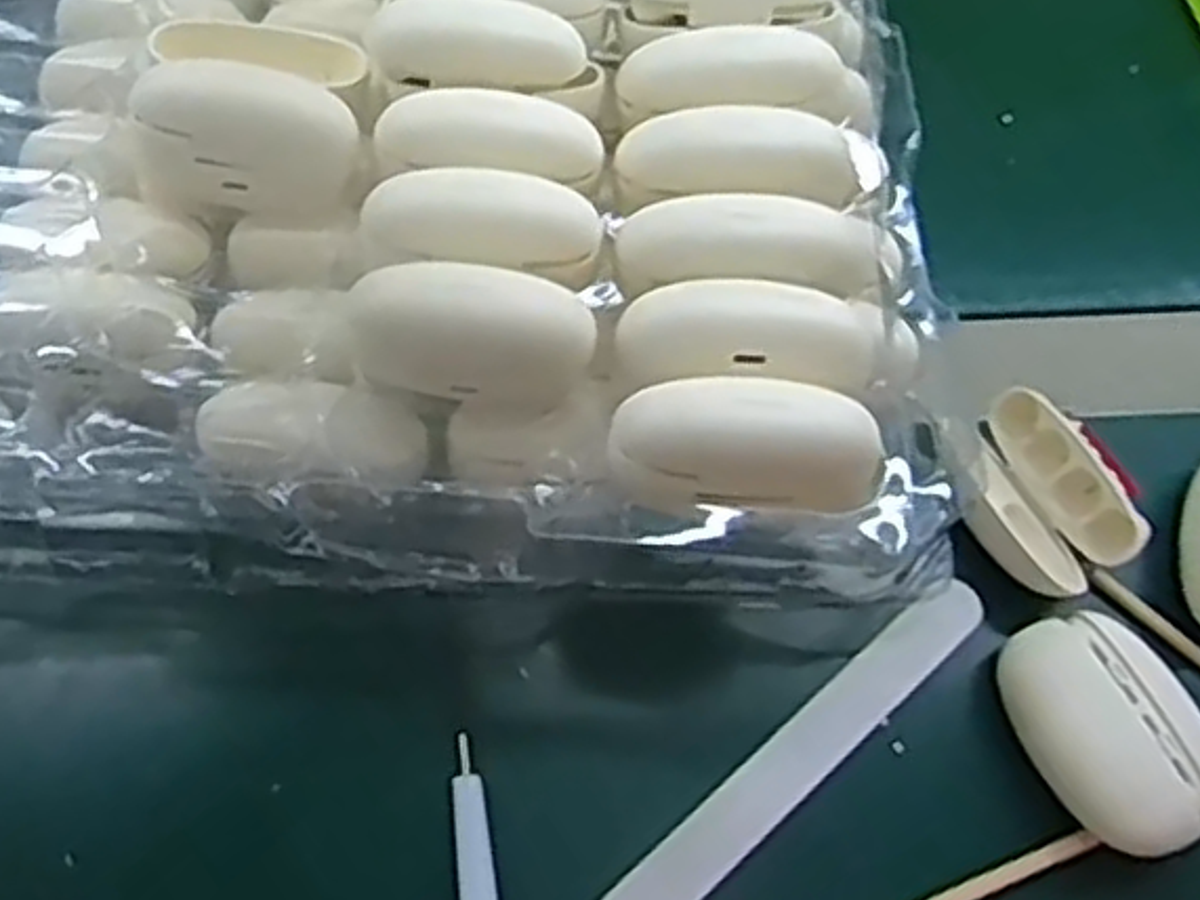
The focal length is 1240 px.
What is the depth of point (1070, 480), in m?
0.39
